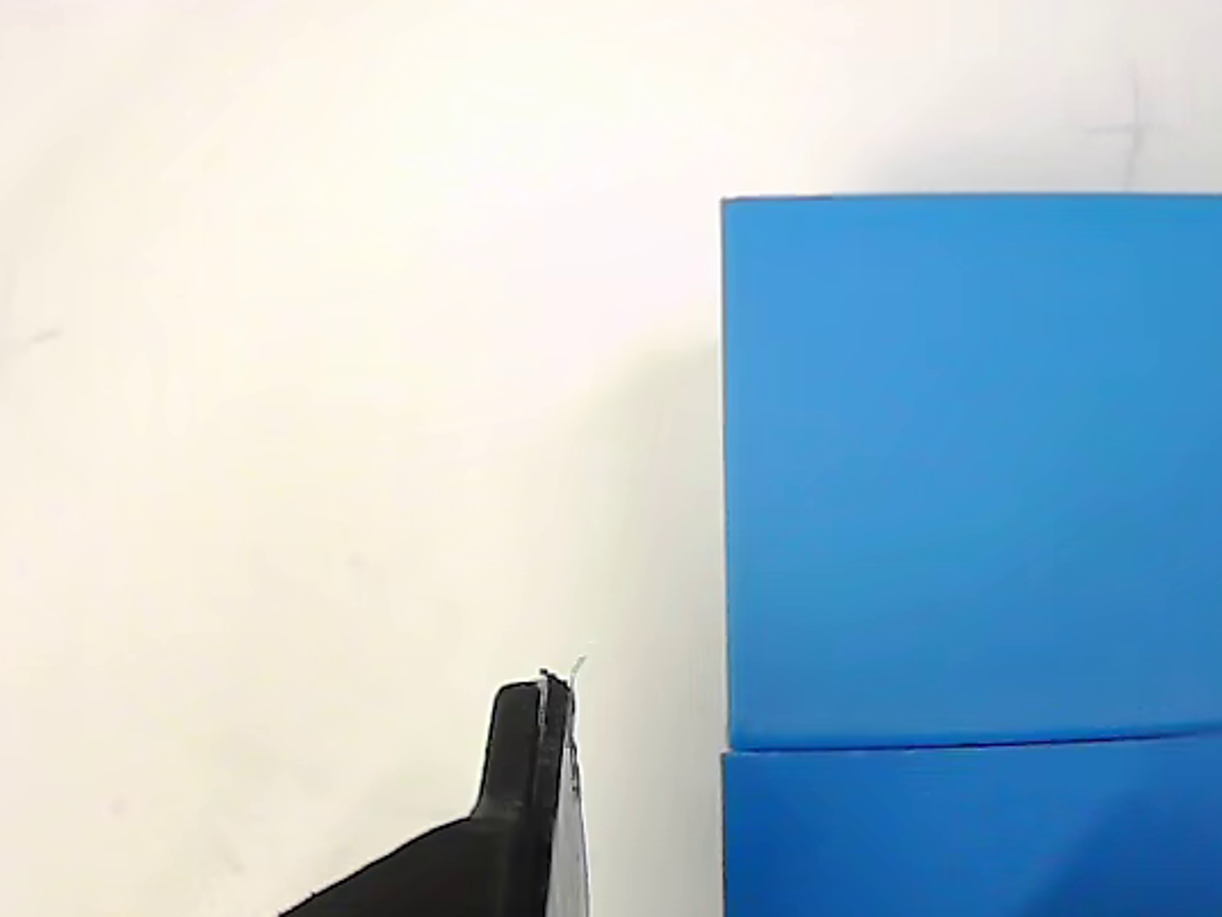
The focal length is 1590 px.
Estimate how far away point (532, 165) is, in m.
0.21
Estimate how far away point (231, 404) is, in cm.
20.3
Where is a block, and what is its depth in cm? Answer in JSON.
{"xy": [1008, 489], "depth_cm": 14.4}
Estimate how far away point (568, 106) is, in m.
0.21
